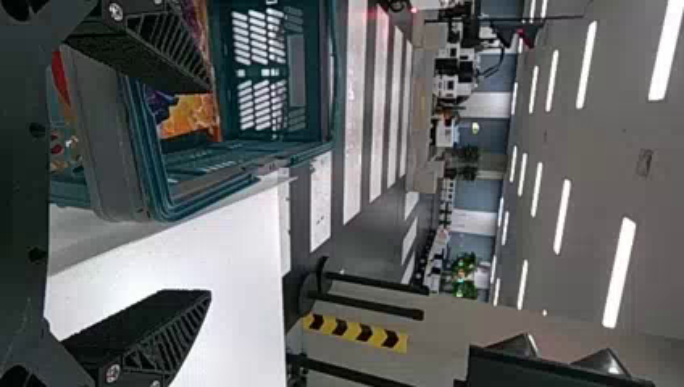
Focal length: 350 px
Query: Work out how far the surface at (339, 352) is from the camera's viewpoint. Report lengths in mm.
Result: 2619 mm
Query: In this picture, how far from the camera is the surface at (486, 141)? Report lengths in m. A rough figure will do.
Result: 13.94 m
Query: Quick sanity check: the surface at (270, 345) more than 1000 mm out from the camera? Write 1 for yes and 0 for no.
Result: 0
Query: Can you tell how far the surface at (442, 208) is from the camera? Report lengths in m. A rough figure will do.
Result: 14.63 m
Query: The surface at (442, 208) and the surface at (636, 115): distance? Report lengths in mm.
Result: 11194 mm
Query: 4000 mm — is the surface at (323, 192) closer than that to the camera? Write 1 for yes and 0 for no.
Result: 1
